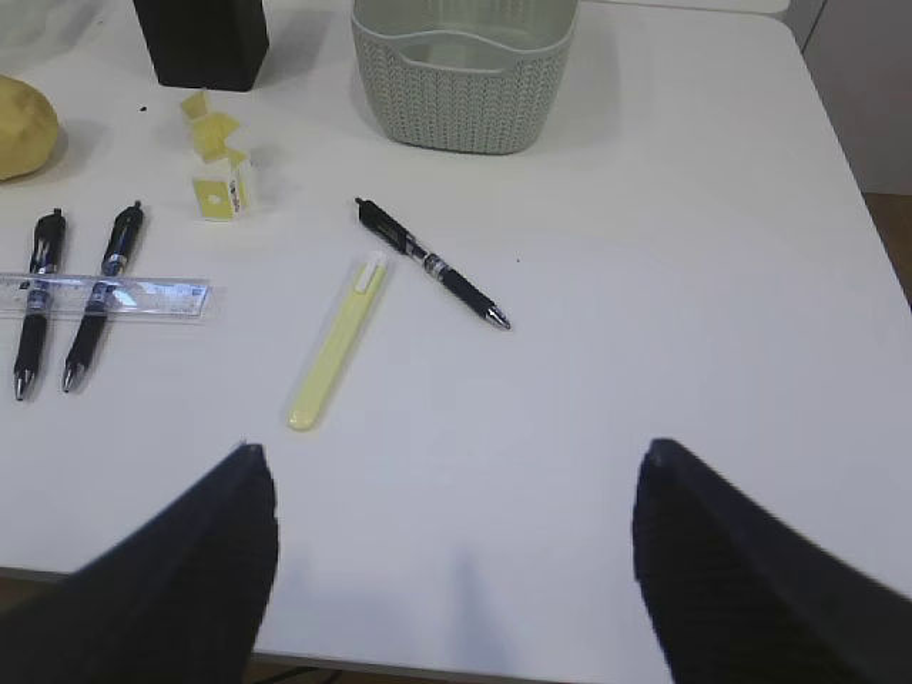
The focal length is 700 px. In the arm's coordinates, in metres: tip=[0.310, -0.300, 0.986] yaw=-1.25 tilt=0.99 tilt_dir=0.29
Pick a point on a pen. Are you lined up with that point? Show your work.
Pen: pixel (375, 220)
Where the gripper would land, going straight down: (423, 647)
Offset right in the picture ≈ -0.034 m
Offset up in the picture ≈ 0.261 m
Picture right, in the arm's axes = (cos(yaw), sin(yaw)) = (cos(-1.25), sin(-1.25)) = (0.315, -0.949)
Picture up, in the arm's axes = (-sin(yaw), cos(yaw)) = (0.949, 0.315)
Move = offset right × picture right + offset up × picture up = -0.034 × (0.315, -0.949) + 0.261 × (0.949, 0.315) = (0.237, 0.114) m
New position = tip + move = (0.310, -0.300) + (0.237, 0.114) = (0.547, -0.186) m
Distance to move = √(0.237² + 0.114²) = 0.263 m
Lined up (within 0.02 m)? 0.263 ≥ 0.02, so no
